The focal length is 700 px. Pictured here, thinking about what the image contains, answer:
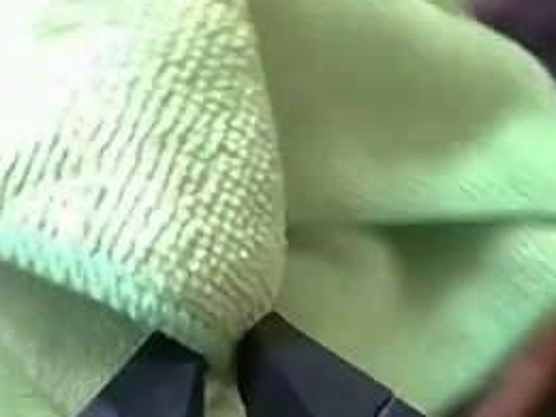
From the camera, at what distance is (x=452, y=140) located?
0.467 ft

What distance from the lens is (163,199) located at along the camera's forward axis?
0.091 m

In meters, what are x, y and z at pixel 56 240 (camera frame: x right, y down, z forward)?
(-0.029, 0.004, 0.088)

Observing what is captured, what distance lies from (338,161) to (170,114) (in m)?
0.050

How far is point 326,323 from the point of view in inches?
5.37

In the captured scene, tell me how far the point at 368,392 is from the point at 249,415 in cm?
2.6

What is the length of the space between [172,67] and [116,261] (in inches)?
1.12

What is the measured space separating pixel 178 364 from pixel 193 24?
0.047 metres

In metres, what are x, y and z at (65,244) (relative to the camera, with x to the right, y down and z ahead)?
(-0.028, 0.005, 0.088)

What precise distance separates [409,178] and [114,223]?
7.0 centimetres

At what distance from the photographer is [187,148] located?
9.3 centimetres

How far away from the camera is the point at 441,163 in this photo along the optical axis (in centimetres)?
14.2

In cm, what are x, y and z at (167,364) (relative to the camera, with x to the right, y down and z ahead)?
(-1.3, 1.9, 8.2)

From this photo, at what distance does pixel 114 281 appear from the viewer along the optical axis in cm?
8.7

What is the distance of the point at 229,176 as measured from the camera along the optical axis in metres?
0.096

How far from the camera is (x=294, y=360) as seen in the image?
0.086 m

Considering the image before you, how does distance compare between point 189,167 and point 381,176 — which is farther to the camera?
point 381,176

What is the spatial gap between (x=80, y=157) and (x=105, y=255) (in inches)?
0.57

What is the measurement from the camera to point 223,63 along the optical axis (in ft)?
0.324
